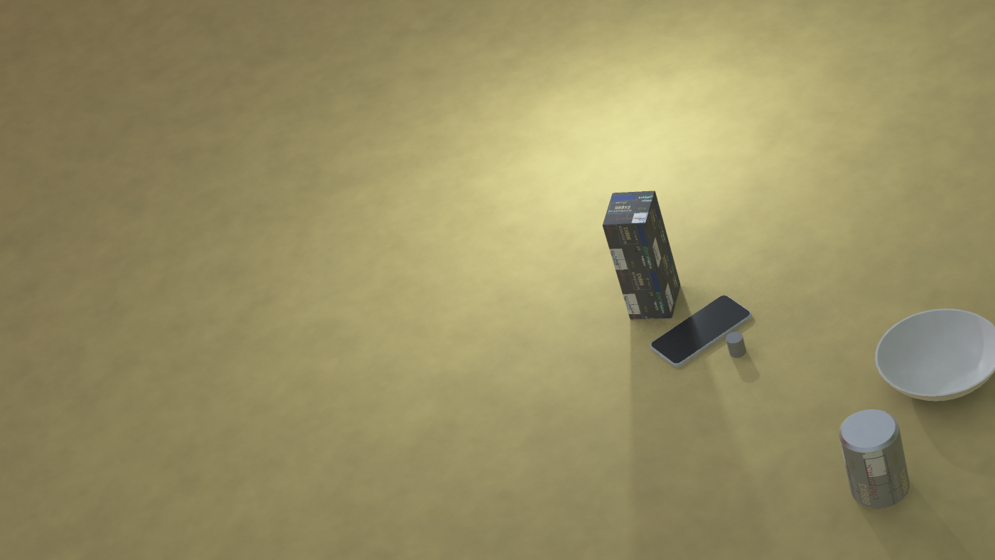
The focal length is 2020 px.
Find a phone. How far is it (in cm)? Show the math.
Location: (701, 331)
Opposite edges: (661, 357), (740, 304)
Span in the image = sqrt((740 - 661)^2 + (357 - 304)^2) = 95 px
Real span ≈ 14.2 cm
Depth = focal length * real span / span in the image = 2020 * 14.2 / 95 = 301.9 cm
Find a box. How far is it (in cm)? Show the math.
Location: (642, 254)
Opposite edges: (624, 192), (658, 318)
Span in the image = sqrt((658 - 624)^2 + (318 - 192)^2) = 131 px
Real span ≈ 19.4 cm
Depth = focal length * real span / span in the image = 2020 * 19.4 / 131 = 299.1 cm
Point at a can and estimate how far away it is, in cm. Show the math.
Location: (874, 458)
Opposite edges: (864, 410), (884, 507)
Span in the image = sqrt((884 - 864)^2 + (507 - 410)^2) = 99 px
Real span ≈ 12.6 cm
Depth = focal length * real span / span in the image = 2020 * 12.6 / 99 = 257.1 cm
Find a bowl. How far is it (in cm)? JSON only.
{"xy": [937, 354], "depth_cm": 271.0}
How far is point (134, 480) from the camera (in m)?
2.949
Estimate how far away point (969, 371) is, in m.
2.671
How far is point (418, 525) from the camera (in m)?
2.726
